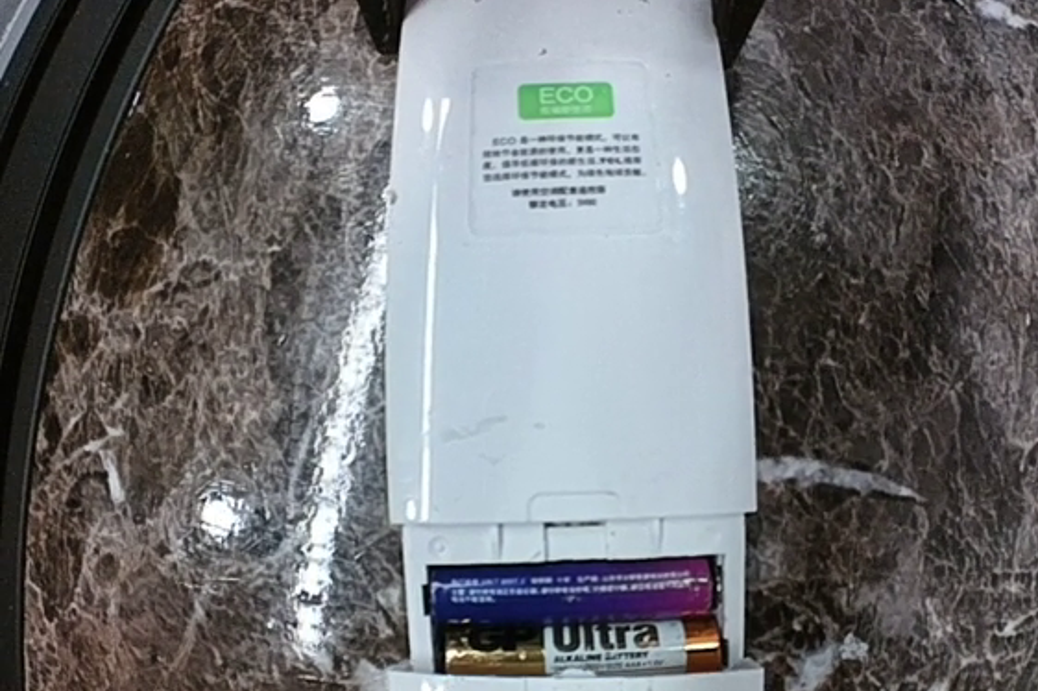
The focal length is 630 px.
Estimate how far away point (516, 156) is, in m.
0.088
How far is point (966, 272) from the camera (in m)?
0.108
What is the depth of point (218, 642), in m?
0.105
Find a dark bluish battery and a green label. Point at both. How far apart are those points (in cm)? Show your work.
Dark bluish battery: pixel (647, 586), depth: about 9.0 cm
Green label: pixel (540, 100), depth: about 8.8 cm
Gap across the image: about 7.5 cm
Depth gap = 9.0 - 8.8 = 0.2 cm
Straight-line distance = sqrt(gap across the image^2 + depth gap^2) = sqrt(7.5^2 + 0.2^2) = 7.5 cm
